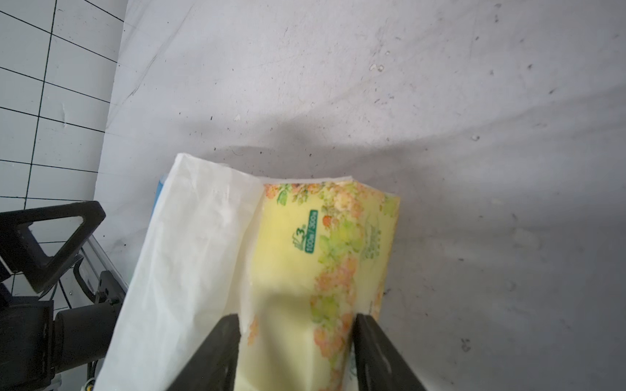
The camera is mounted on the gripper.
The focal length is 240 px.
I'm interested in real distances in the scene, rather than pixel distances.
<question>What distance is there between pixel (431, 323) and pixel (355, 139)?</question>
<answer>9.4 cm.</answer>
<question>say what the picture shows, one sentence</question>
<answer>A gripper's dark fingers are at a yellow floral-print pack, next to a white sheet-like item on a pale surface.</answer>
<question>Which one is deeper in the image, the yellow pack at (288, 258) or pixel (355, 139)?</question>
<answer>Pixel (355, 139).</answer>
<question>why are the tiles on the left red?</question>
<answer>They're white, with dark lines.</answer>
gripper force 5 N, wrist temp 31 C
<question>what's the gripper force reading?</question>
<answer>The gripper force reads 5 N.</answer>
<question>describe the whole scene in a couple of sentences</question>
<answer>A yellow pack with an orange and green floral print sits by two dark gripper fingers, with a white sheet-like item beside it. Under them is a pale, scuffed surface, mostly bare on the right. White tiles with dark grout lines and some black hardware show on the left.</answer>
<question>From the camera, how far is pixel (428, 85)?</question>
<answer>12.5 cm.</answer>
